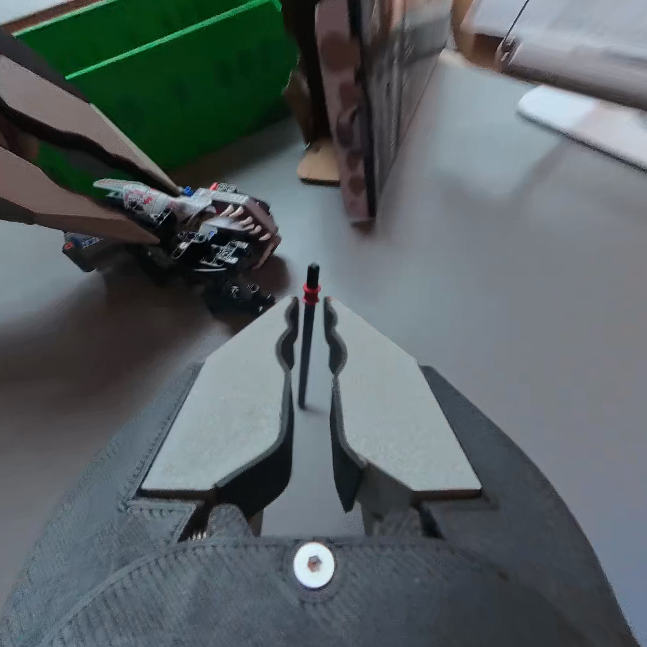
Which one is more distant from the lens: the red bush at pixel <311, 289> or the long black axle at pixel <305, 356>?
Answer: long black axle
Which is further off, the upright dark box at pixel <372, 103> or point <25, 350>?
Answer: point <25, 350>
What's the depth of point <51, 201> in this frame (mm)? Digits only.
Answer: 180
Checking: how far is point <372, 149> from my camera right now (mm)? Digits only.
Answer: 234
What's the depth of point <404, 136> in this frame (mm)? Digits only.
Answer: 339
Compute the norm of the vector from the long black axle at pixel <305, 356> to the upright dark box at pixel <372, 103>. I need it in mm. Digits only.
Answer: 164
